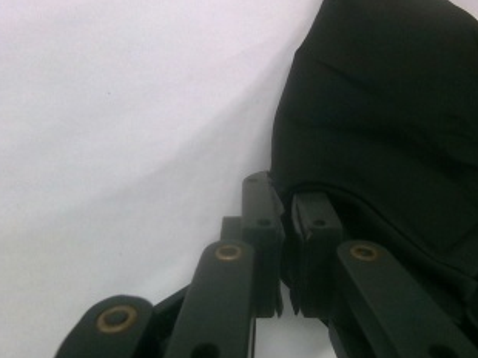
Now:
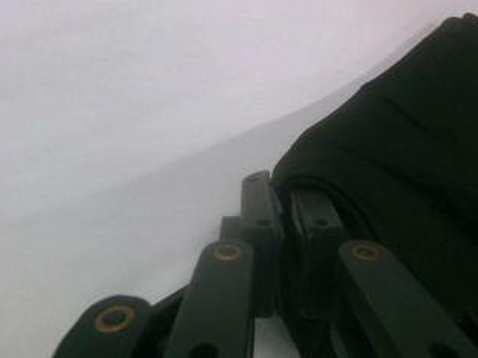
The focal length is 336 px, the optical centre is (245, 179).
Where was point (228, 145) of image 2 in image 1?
[106, 55]
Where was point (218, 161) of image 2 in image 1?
[94, 69]
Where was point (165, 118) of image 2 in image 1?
[38, 29]
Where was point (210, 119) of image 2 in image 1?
[87, 32]
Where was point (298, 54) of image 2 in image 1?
out of view
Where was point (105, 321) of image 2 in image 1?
on the gripper
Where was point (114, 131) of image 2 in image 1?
out of view
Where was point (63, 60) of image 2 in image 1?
out of view
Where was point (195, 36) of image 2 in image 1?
out of view
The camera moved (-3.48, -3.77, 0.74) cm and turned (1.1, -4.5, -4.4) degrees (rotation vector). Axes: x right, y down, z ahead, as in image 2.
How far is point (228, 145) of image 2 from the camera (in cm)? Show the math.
Same point in image 1: (106, 55)
Lens distortion: small
Without the rotation = (106, 55) rotated by (-1.1, 4.5, 4.4) degrees = (146, 57)
Parallax in y = 57 - 145 = -88 px
Pixels from centre = 57 - 179 = -122 px
Depth = (focal length * move down - pixels from centre * move ahead) / parallax = (336 * (-3.77) - (-122) * 0.74) / (-88) = (-1266.72 - (-90.28)) / (-88) = -1176.44 / (-88) = 13.4 cm
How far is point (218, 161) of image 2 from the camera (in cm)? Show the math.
Same point in image 1: (94, 69)
Lens distortion: small
Without the rotation = (94, 69) rotated by (-1.1, 4.5, 4.4) degrees = (134, 69)
Parallax in y = 69 - 161 = -92 px
Pixels from centre = 69 - 179 = -110 px
Depth = (focal length * move down - pixels from centre * move ahead) / parallax = (336 * (-3.77) - (-110) * 0.74) / (-92) = (-1266.72 - (-81.4)) / (-92) = -1185.32 / (-92) = 12.9 cm
